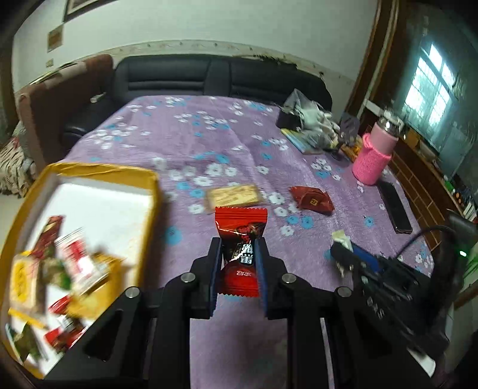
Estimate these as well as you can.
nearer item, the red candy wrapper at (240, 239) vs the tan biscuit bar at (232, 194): the red candy wrapper
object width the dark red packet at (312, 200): 1.5 inches
